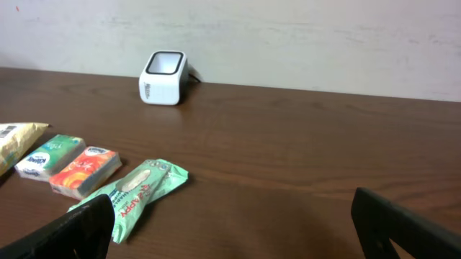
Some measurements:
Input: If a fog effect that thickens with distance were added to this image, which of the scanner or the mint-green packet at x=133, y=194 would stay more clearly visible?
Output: the mint-green packet
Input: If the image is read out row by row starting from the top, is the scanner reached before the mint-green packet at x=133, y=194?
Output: yes
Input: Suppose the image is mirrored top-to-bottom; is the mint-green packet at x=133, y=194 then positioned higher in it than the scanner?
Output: yes
